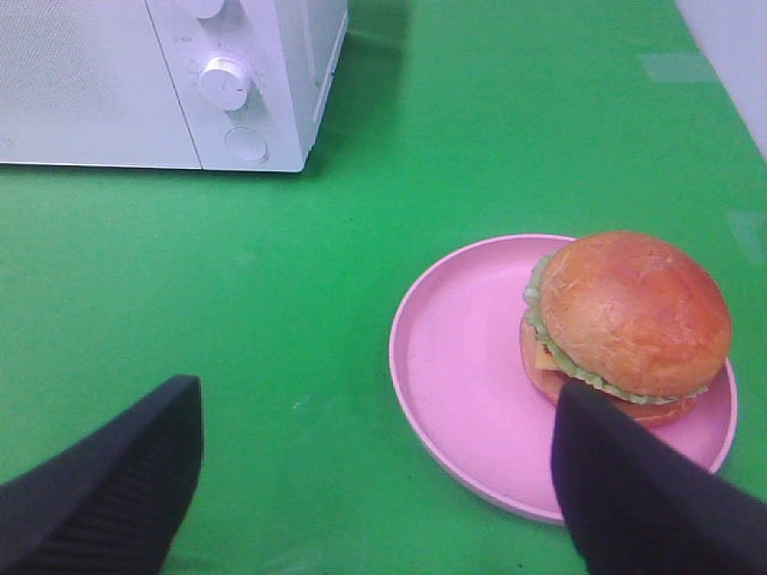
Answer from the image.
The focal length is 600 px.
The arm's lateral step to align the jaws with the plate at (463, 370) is 5.7 centimetres right.
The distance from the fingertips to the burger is 22.6 centimetres.
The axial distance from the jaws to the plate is 24.4 centimetres.
